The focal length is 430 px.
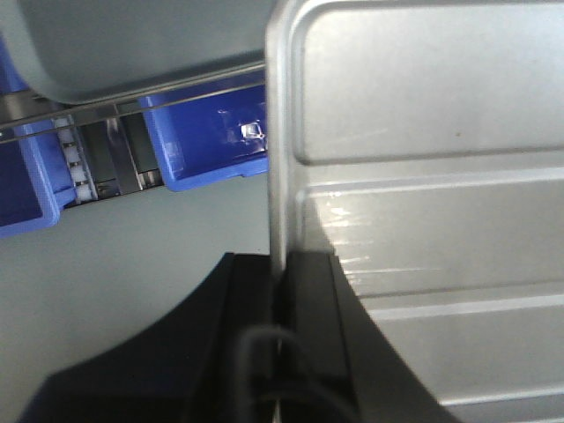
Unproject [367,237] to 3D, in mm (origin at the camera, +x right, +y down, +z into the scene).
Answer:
(29, 14, 133)

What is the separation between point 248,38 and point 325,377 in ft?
0.766

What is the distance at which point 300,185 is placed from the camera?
0.405 feet

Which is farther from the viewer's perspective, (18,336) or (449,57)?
(18,336)

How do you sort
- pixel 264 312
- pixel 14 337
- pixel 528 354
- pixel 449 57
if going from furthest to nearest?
pixel 14 337 > pixel 528 354 > pixel 449 57 > pixel 264 312

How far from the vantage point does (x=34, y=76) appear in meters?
0.259

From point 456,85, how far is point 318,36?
4.0cm

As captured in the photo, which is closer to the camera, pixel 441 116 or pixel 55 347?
pixel 441 116

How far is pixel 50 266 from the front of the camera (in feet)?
3.242

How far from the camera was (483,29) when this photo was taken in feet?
0.382

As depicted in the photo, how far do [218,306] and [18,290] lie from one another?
1.087 m

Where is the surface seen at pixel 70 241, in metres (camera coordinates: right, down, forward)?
(-0.449, 0.110, 0.975)

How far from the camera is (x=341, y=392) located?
6.4 centimetres

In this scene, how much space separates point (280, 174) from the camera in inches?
4.36

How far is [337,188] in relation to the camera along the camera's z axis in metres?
0.126

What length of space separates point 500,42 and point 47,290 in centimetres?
108.4

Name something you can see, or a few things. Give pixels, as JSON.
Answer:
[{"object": "blue crate", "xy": [211, 140]}]

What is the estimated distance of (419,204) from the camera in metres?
0.134
